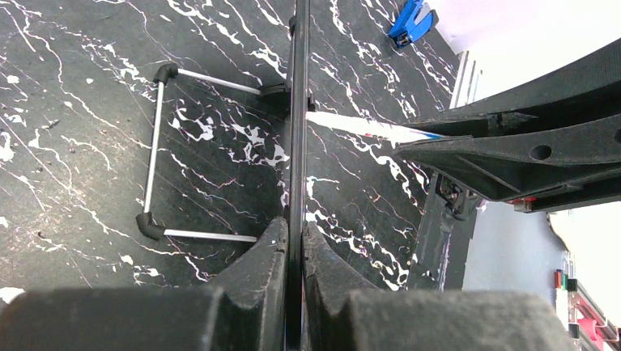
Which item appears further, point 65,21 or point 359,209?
point 359,209

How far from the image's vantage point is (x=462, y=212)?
0.58m

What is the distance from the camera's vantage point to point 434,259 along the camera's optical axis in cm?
51.0

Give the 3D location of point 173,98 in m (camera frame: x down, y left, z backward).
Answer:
(-0.070, 0.125, -0.316)

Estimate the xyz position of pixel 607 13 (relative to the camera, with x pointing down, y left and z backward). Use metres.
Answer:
(-0.282, -0.516, -0.625)

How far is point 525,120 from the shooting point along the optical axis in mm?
205

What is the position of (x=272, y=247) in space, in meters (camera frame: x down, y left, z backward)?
(0.022, 0.011, -0.105)

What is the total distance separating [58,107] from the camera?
0.26m

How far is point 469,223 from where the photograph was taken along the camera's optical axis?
23.46 inches

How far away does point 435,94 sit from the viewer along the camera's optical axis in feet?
2.10

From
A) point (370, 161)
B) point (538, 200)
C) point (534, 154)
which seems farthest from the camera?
point (370, 161)

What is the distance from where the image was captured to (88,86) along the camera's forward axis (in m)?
0.27

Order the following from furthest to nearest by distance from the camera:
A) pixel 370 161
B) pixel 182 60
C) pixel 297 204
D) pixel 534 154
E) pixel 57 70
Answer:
pixel 370 161 > pixel 182 60 > pixel 57 70 > pixel 534 154 > pixel 297 204

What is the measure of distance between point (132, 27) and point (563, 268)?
3.213 ft

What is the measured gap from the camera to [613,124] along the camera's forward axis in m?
0.16

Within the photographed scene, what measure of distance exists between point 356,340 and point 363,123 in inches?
7.68

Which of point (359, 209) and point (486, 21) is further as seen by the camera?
point (486, 21)

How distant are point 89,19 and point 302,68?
24.5 cm

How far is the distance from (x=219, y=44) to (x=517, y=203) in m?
0.31

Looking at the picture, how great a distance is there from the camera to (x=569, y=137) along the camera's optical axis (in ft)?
0.57

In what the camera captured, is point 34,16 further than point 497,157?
Yes

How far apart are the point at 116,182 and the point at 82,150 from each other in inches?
1.32

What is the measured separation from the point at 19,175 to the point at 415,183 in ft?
1.52
